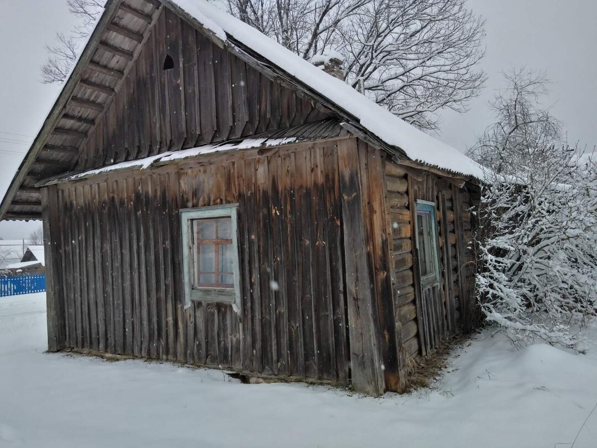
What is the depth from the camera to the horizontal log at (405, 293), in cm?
526.2
